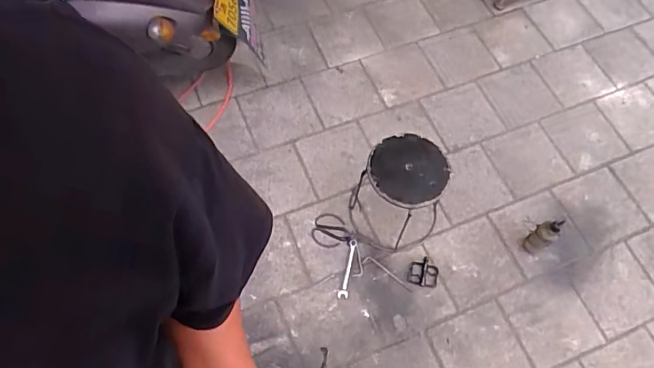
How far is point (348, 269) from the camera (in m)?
1.515
